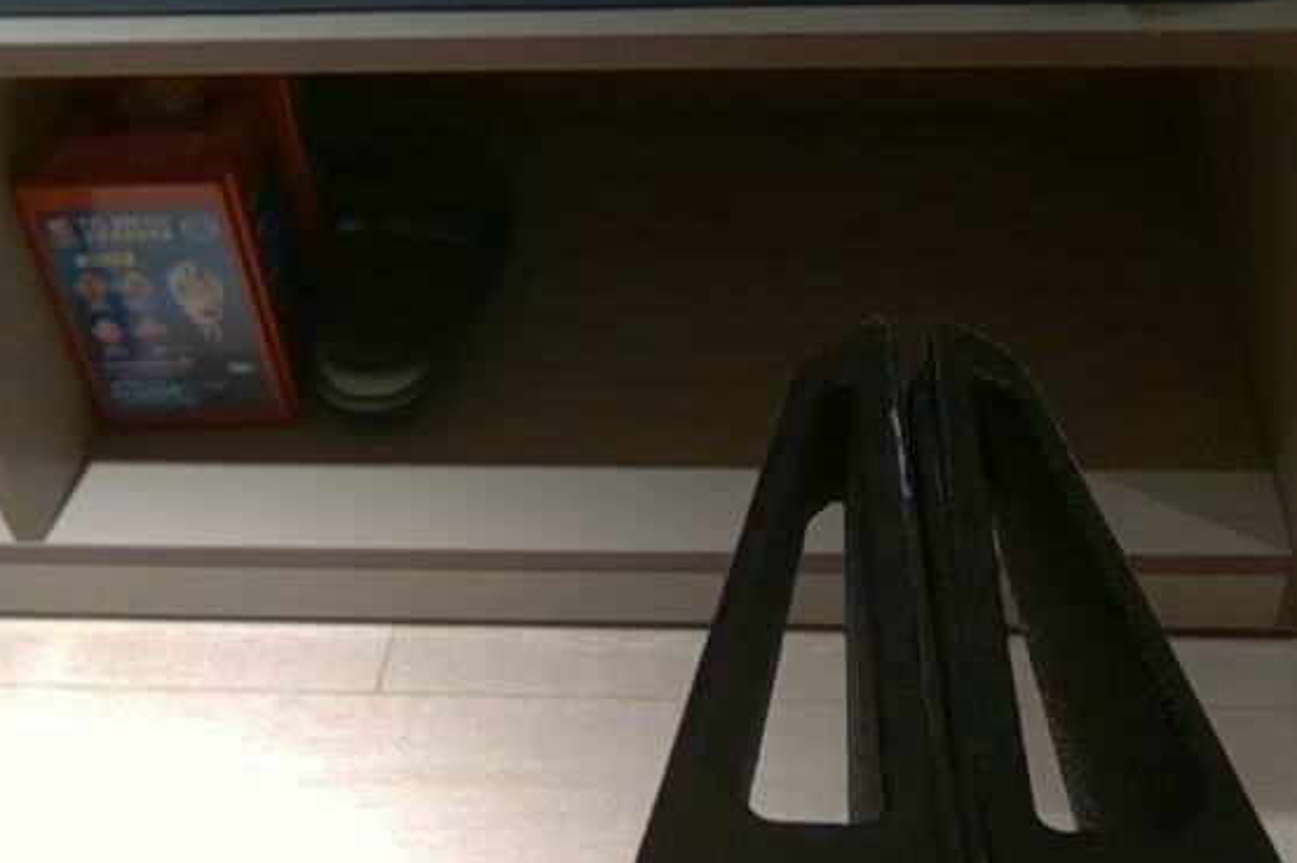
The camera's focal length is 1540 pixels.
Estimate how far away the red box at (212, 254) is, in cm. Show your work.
Real span ≈ 16.0 cm
Edges: (41, 262), (308, 250)
Span in pixels = sqrt((308 - 41)^2 + (262 - 250)^2) = 267 px
Distance = focal length * real span / span in pixels = 1540 * 16.0 / 267 = 92.3 cm
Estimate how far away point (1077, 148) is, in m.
1.21
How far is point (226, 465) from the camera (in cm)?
100.8
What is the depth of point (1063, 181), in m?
1.19
